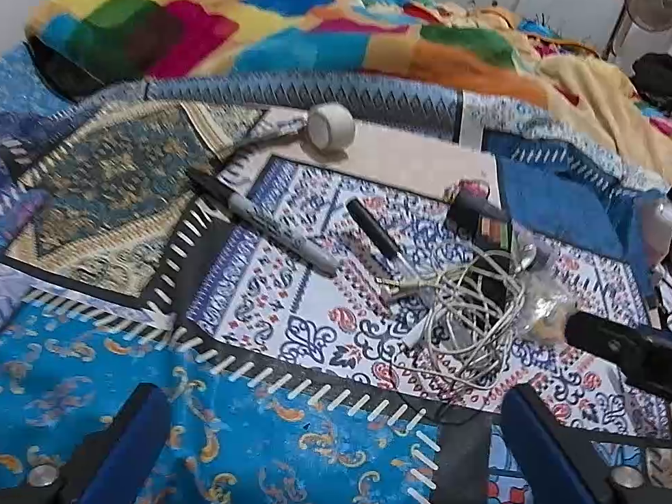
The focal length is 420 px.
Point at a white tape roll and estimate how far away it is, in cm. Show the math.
Pixel: (330, 124)
Edges: (305, 125), (355, 135)
Size in pixels = √((355 - 305)² + (135 - 125)²) = 51 px
Physical size ≈ 4.0 cm
Depth = focal length × physical size / size in pixels = 420 × 4.0 / 51 = 32.9 cm
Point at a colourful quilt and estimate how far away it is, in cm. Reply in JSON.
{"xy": [300, 15], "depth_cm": 55.7}
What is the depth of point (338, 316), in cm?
22.6
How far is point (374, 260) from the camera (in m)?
0.26
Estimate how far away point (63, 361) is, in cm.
17.7
